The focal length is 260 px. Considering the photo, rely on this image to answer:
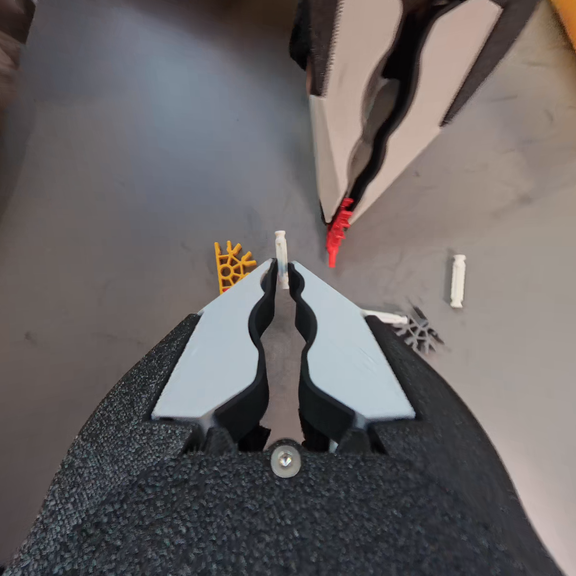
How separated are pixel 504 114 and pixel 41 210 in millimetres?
309

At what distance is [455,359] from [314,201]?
0.447 ft

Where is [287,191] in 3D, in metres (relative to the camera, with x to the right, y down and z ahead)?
(-0.001, -0.062, 0.172)

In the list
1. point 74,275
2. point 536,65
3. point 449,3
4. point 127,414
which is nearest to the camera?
point 127,414

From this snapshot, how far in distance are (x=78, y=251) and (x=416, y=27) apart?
0.208m

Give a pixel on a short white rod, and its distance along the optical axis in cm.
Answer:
(280, 246), 14.8 cm

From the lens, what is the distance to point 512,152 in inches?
7.20

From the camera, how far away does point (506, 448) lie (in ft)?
0.550

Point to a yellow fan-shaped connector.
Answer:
(231, 266)

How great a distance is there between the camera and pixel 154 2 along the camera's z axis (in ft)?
0.573

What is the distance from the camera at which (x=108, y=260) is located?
16.2 cm

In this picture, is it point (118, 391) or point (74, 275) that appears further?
point (74, 275)

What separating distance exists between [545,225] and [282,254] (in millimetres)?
180

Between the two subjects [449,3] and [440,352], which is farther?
[440,352]

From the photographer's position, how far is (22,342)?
155 mm

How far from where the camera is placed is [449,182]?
179 mm

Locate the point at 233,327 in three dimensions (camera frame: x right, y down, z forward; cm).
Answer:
(-1.9, 1.4, 9.0)

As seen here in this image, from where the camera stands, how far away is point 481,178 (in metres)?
0.180

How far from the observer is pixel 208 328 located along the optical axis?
90 millimetres
